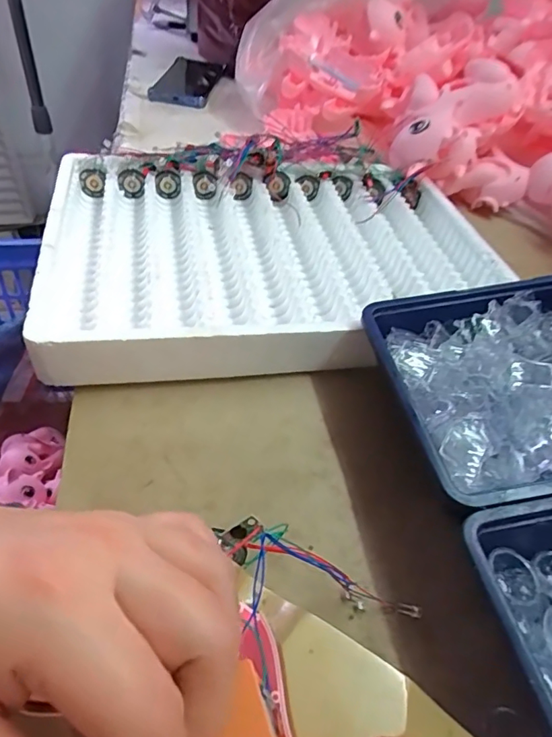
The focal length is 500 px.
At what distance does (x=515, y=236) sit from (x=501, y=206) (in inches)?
1.37

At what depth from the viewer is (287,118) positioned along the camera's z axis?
2.002 feet

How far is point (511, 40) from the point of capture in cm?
63.4

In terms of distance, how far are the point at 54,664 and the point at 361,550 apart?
178mm

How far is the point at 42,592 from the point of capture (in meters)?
0.116

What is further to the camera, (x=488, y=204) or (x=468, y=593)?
(x=488, y=204)

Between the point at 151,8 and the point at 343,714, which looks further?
the point at 151,8

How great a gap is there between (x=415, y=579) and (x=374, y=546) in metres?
0.025

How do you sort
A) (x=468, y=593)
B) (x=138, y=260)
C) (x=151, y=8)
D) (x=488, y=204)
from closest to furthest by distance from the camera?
(x=468, y=593), (x=138, y=260), (x=488, y=204), (x=151, y=8)

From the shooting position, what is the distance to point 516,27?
622 mm

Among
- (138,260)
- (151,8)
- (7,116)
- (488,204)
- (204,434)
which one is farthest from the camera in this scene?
(7,116)

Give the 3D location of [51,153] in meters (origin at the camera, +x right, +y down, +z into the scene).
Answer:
(-0.589, -0.564, 1.311)

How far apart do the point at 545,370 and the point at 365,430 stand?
0.110 meters

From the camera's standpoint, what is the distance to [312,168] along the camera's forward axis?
0.490 meters

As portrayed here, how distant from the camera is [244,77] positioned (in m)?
0.630

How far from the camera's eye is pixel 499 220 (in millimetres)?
535

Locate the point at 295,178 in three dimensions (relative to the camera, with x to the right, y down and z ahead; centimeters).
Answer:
(1.9, -18.6, 48.8)

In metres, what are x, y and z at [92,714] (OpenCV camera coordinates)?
(-0.040, 0.075, 0.108)

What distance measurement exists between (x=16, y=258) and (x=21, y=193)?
27.67 inches

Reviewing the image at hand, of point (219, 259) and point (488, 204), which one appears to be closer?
point (219, 259)

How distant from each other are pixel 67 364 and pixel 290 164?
0.299 m

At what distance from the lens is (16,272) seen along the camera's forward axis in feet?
3.142

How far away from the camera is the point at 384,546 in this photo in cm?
26.3
